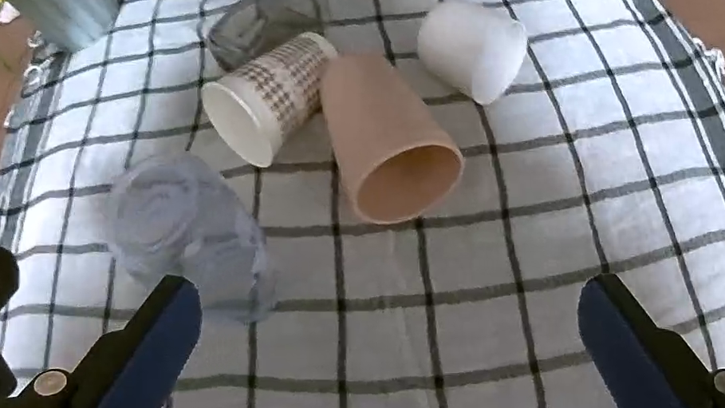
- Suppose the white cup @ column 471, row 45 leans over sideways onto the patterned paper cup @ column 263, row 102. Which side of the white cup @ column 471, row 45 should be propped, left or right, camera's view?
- Left
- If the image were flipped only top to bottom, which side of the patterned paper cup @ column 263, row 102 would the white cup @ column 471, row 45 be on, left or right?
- Right
